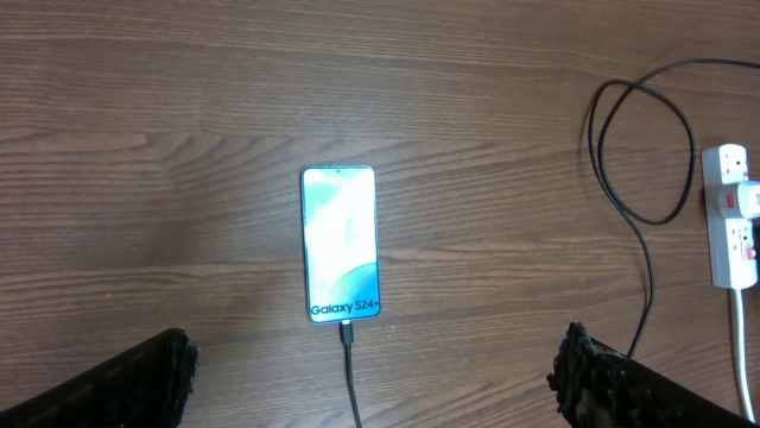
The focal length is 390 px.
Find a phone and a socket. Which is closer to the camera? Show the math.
Phone: pixel (336, 186), depth ≈ 39.9 cm
Socket: pixel (724, 158), depth ≈ 54.3 cm
Compare the depths: 39.9 < 54.3
Closer: phone
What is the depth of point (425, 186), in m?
0.437
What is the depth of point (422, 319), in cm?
43.0
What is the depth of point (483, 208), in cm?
45.8
